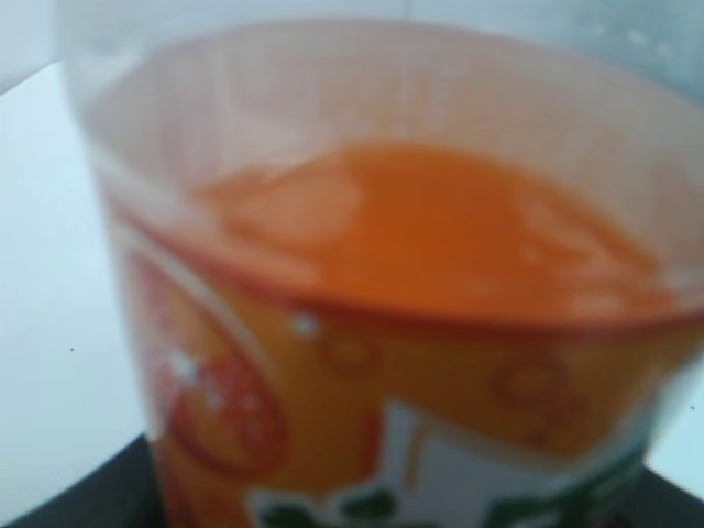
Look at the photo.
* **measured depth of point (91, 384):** 0.199 meters
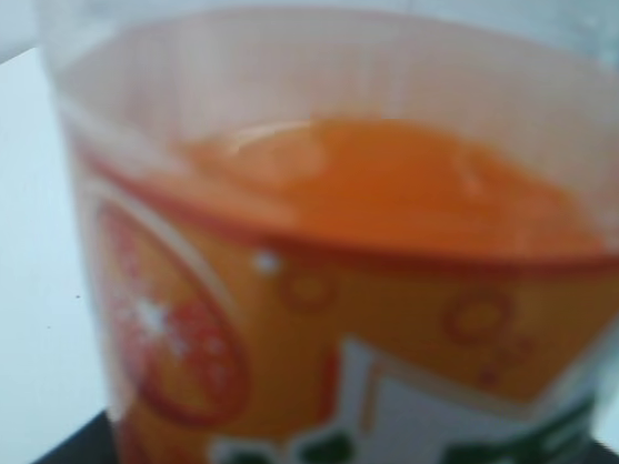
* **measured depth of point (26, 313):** 0.221 meters
